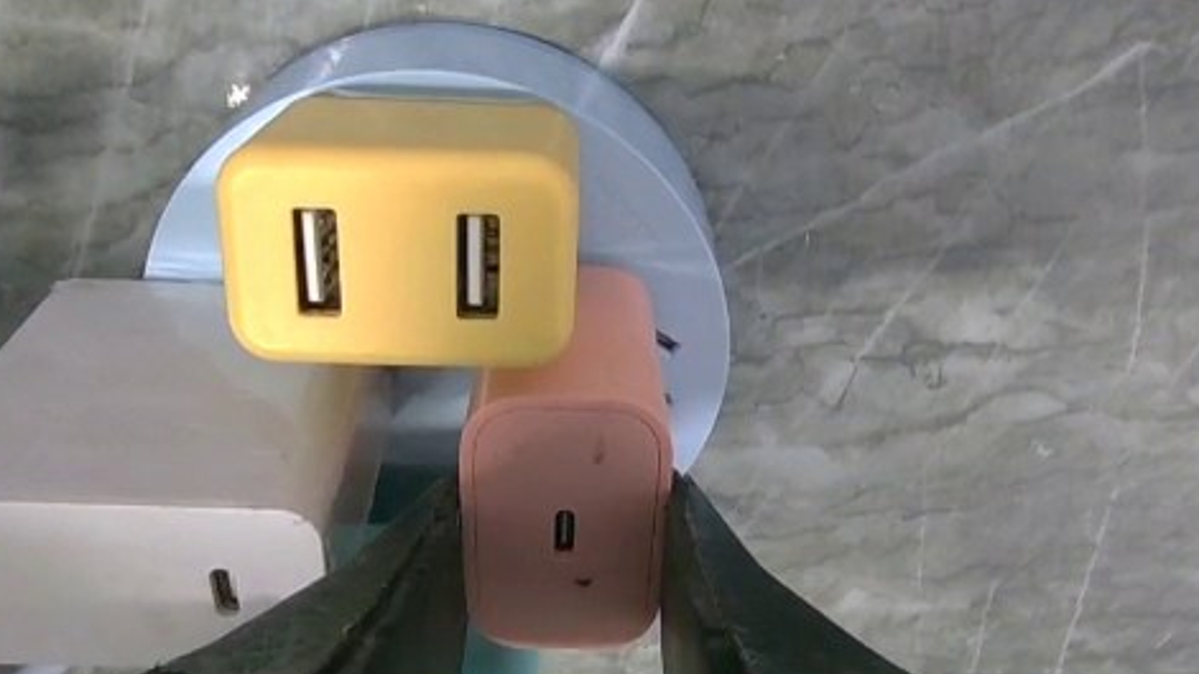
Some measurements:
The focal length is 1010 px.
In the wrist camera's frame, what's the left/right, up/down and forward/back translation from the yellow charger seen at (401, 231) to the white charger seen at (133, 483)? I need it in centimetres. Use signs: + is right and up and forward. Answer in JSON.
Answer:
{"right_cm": -3.4, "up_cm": -2.9, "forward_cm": 0.9}
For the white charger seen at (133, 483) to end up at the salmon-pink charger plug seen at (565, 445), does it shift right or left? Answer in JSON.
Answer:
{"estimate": "right"}
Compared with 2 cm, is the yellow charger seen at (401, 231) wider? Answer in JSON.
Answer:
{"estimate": true}
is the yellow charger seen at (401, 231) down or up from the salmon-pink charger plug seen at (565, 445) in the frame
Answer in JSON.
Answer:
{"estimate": "up"}
